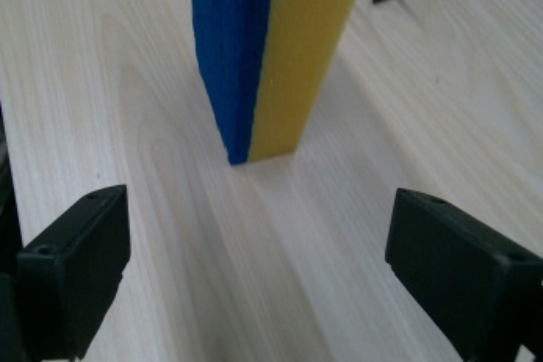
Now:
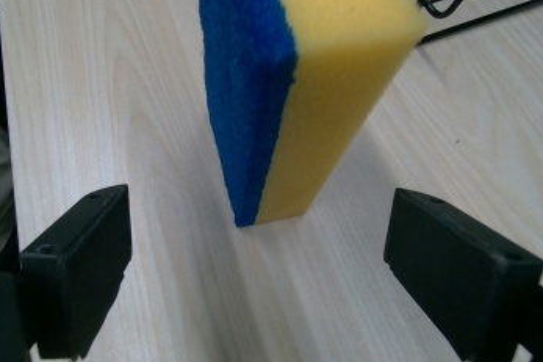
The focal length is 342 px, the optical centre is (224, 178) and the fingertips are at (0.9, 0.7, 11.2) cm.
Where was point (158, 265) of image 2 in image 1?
[157, 209]
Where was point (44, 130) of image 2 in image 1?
[35, 87]
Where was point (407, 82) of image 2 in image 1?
[388, 29]
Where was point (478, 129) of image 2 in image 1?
[456, 69]
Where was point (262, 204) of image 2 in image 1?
[252, 144]
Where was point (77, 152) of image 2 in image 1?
[69, 105]
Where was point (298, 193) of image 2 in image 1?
[286, 131]
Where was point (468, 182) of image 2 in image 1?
[449, 116]
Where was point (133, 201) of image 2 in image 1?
[128, 148]
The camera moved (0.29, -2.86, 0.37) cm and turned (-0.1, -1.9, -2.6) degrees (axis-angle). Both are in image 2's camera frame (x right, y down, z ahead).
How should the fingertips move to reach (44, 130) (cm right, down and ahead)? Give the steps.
Same point in image 1: (35, 87)
Lens distortion: small
With the camera's turn undone = (35, 87) rotated by (0.1, 1.9, 2.6) degrees = (54, 80)
Shift in y = 80 − 130 = -50 px
Pixels from centre = 80 − 178 = -98 px
Depth = (focal length × move down − pixels from centre × move ahead) ÷ shift = (342 × (-2.86) − (-98) × 0.37) ÷ (-50) = (-978.12 − (-36.26)) ÷ (-50) = -941.86 ÷ (-50) = 18.8 cm
Right of the camera = (x − centre x) × depth ÷ focal length = (44 − 224) × 18.8 ÷ 342 = -9.9 cm
Down from the camera = (y − centre y) × depth ÷ focal length = (130 − 178) × 18.8 ÷ 342 = -2.6 cm
From the fingertips = (right, down, depth) − fingertips = (-9.9, -2.6, 18.8) − (0.9, 0.7, 11.2) = (-10.8, -3.3, 7.6) cm
Would closing now pinch that exact spot? no
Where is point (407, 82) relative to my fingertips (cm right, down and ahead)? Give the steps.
Same point in image 1: (388, 29)
Lens distortion: small
With the camera's turn undone = (388, 29) rotated by (0.1, 1.9, 2.6) degrees = (409, 34)
Shift in y = 34 − 82 = -48 px
Pixels from centre = 34 − 178 = -144 px
Depth = (focal length × move down − pixels from centre × move ahead) ÷ shift = (342 × (-2.86) − (-144) × 0.37) ÷ (-48) = (-978.12 − (-53.28)) ÷ (-48) = -924.84 ÷ (-48) = 19.3 cm
Right of the camera = (x − centre x) × depth ÷ focal length = (407 − 224) × 19.3 ÷ 342 = 10.3 cm
Down from the camera = (y − centre y) × depth ÷ focal length = (82 − 178) × 19.3 ÷ 342 = -5.4 cm
From the fingertips = (right, down, depth) − fingertips = (10.3, -5.4, 19.3) − (0.9, 0.7, 11.2) = (9.4, -6.1, 8.1) cm
Would closing now pinch that exact spot? no
